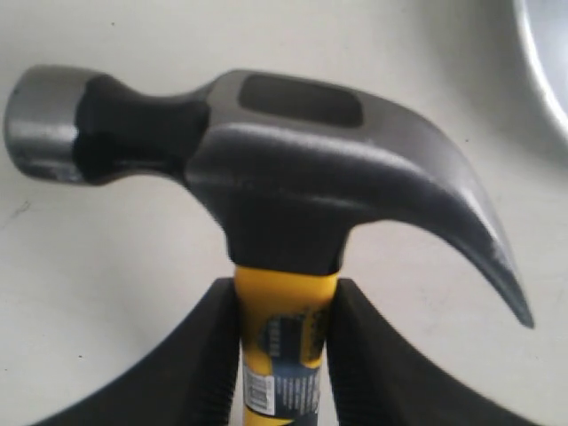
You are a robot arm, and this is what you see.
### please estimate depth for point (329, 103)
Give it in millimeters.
89

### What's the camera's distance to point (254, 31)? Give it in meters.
0.138

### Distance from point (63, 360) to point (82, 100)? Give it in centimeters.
18.0

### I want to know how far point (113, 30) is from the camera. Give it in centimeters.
14.1

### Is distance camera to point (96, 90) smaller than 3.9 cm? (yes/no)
no

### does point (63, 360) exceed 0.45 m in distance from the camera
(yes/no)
no

